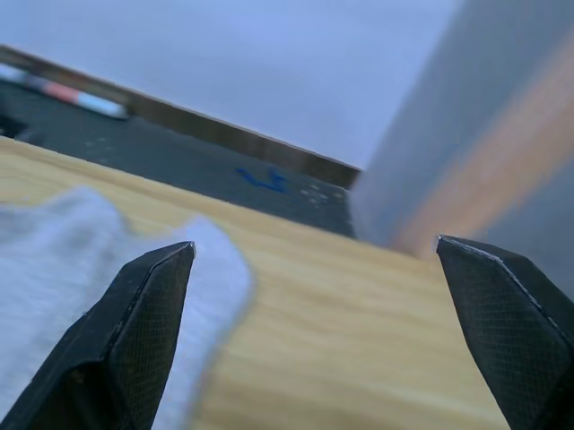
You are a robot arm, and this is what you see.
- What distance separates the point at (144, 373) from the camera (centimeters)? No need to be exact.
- 7cm
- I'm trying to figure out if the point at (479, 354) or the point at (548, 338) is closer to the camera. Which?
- the point at (548, 338)
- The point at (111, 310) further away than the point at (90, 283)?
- no
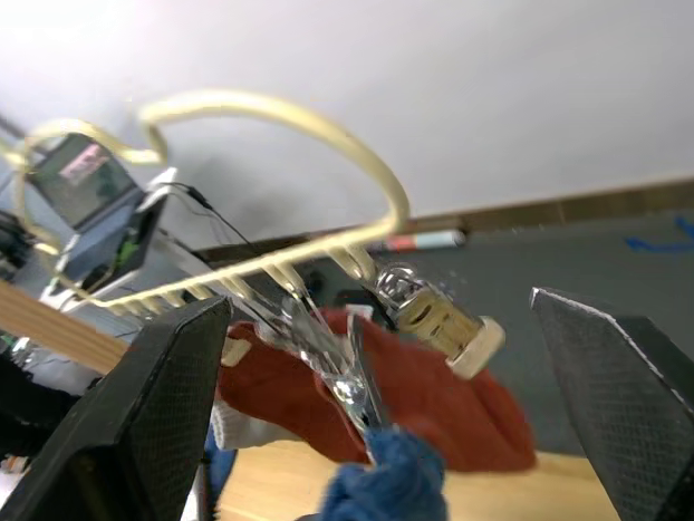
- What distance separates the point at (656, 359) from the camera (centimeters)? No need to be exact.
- 7cm
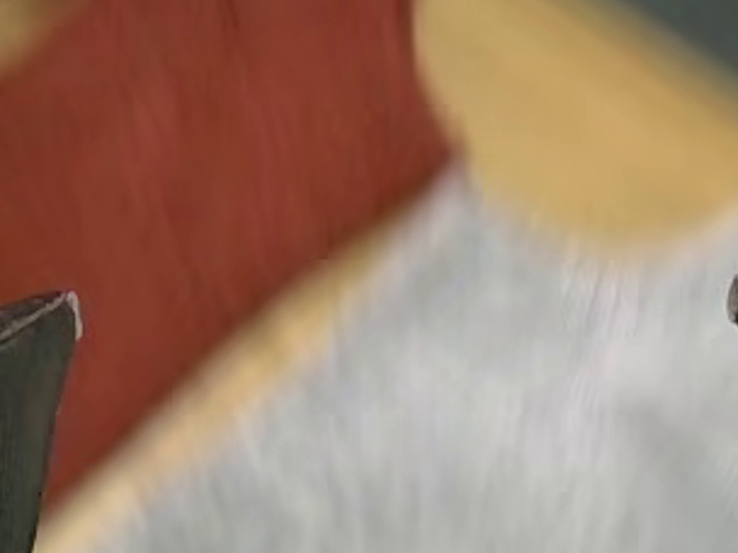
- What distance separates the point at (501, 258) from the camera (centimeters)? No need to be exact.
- 17cm
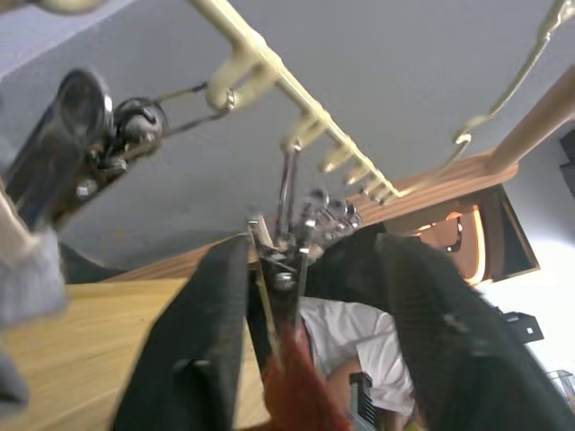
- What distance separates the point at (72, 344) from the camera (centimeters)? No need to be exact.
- 28cm
